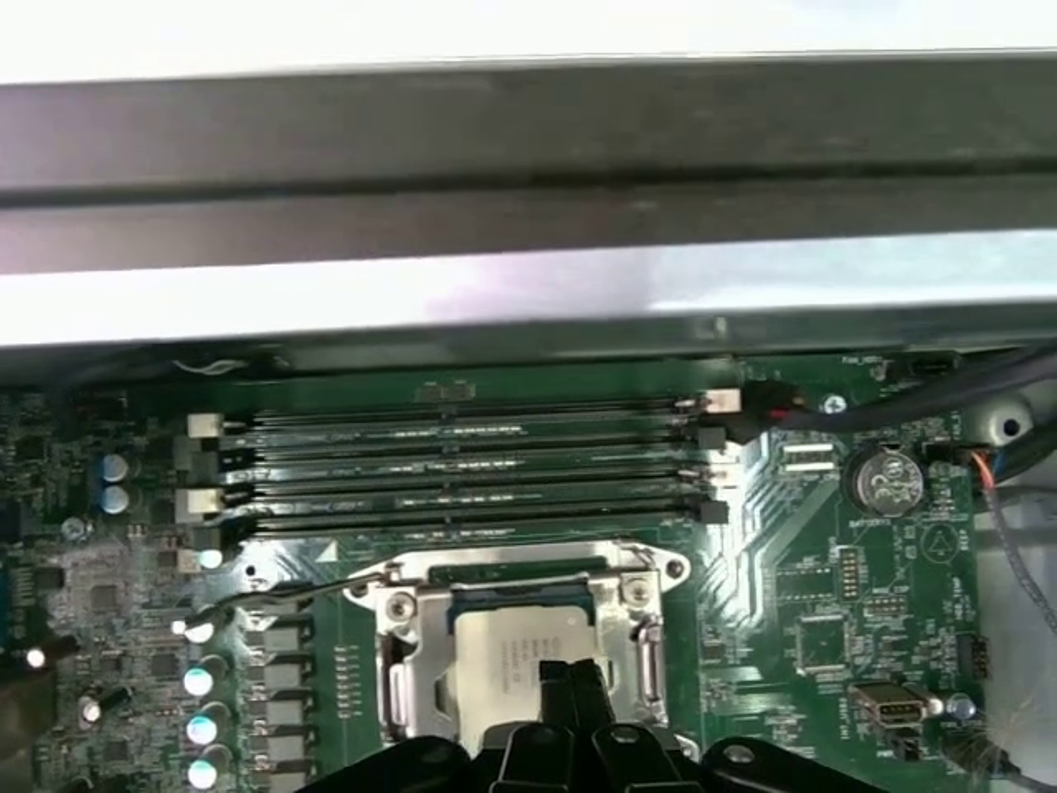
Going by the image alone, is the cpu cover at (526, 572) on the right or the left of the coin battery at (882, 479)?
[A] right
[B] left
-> [B] left
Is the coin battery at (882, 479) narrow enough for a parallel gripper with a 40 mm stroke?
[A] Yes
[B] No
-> [A] Yes
